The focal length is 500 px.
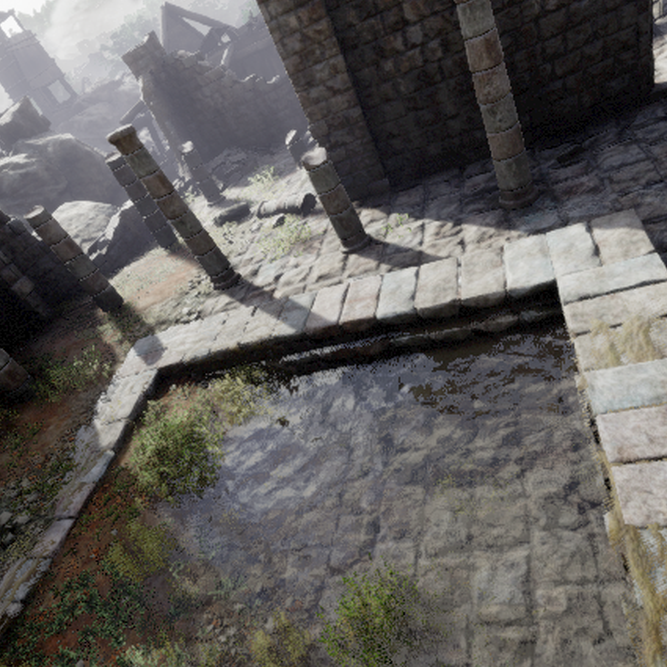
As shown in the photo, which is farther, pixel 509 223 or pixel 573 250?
pixel 509 223

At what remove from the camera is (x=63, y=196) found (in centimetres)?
2473

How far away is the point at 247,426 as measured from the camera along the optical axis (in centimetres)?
838

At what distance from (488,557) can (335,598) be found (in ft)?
5.64

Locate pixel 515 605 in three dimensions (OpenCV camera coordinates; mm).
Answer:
(1698, 2535, 4531)

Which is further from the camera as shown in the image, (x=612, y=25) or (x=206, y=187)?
(x=206, y=187)

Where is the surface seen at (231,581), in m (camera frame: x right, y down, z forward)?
(-1.25, 3.06, 6.06)

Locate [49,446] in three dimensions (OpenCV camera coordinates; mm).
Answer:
(-5334, 2146, 9452)

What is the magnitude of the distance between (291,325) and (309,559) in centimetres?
424

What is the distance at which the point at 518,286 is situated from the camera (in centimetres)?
722

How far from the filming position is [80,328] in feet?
42.9

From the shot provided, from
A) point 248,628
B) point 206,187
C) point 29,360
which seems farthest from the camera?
point 206,187

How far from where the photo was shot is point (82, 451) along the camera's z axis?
8929 millimetres

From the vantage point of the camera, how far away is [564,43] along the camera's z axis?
10.4 meters

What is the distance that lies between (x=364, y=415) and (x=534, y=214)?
4.96 metres

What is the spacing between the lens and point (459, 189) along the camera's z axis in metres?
11.4

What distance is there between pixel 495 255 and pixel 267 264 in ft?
20.0

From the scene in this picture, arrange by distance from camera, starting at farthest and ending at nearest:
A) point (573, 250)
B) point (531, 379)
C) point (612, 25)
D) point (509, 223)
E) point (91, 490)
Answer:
point (612, 25) → point (509, 223) → point (91, 490) → point (573, 250) → point (531, 379)

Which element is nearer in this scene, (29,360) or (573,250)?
(573,250)

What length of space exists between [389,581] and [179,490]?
399 cm

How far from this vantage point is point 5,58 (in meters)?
44.2

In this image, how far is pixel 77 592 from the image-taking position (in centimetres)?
678

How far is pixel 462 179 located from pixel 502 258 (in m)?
4.42
